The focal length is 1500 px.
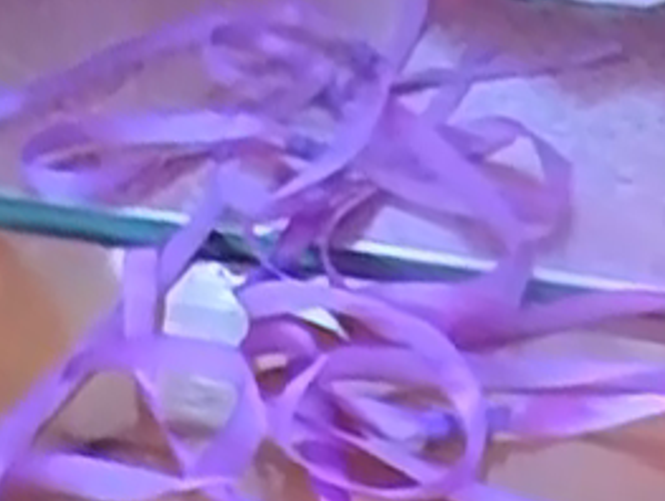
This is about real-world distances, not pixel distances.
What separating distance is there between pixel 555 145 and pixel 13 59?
0.231 m

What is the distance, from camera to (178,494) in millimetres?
371

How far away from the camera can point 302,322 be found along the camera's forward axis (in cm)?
42.0

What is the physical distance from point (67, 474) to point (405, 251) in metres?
0.137

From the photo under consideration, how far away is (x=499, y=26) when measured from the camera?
624 millimetres

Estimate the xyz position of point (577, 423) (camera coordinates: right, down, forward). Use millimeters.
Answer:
(63, 45, 386)

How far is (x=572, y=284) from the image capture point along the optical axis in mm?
442

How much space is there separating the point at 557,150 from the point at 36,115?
0.189 meters

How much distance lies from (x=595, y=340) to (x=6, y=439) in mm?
159

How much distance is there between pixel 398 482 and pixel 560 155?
6.64 inches

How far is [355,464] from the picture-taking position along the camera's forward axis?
372mm

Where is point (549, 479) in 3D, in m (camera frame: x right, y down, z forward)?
(0.056, 0.059, 0.386)

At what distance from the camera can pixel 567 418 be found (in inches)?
15.24

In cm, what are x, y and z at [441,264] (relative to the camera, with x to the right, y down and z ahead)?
(3.3, 0.4, 45.6)

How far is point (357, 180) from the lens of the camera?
0.502 metres

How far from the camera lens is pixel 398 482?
367 mm

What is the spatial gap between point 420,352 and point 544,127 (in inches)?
5.53

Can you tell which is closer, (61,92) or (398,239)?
(398,239)

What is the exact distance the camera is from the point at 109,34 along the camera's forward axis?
645mm
